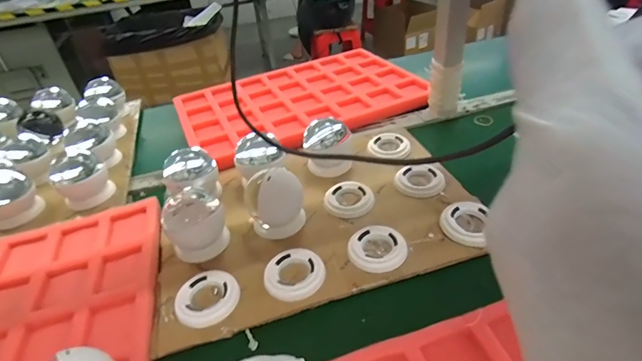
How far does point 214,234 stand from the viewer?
487 millimetres

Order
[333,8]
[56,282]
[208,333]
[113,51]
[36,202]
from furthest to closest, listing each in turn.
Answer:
[333,8], [113,51], [36,202], [56,282], [208,333]

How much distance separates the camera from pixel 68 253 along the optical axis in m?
0.509

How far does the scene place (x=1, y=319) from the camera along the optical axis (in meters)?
0.434

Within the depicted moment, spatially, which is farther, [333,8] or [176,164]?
[333,8]

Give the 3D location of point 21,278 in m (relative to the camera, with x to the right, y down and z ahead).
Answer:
(-0.379, 0.124, 0.481)

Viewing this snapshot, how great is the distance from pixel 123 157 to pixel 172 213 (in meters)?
0.323

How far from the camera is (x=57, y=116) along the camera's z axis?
74.5 cm

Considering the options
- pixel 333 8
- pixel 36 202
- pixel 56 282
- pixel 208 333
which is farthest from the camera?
pixel 333 8

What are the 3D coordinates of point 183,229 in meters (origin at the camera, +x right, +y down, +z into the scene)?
(-0.169, 0.060, 0.467)

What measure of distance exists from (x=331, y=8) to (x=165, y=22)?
989mm

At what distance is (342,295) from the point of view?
0.426 m

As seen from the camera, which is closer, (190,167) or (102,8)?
(190,167)

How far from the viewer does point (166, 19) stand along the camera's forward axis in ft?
7.363

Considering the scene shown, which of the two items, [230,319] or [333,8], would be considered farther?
[333,8]

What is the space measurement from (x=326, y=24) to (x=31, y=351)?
2252 millimetres

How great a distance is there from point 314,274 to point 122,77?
6.861 ft

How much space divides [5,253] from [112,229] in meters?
0.144

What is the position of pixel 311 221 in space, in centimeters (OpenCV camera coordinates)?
(-1.3, 5.7, 53.0)

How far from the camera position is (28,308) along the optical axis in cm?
44.4

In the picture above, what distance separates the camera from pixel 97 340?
398 millimetres

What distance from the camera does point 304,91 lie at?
32.74 inches

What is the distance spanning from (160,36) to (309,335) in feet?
6.412
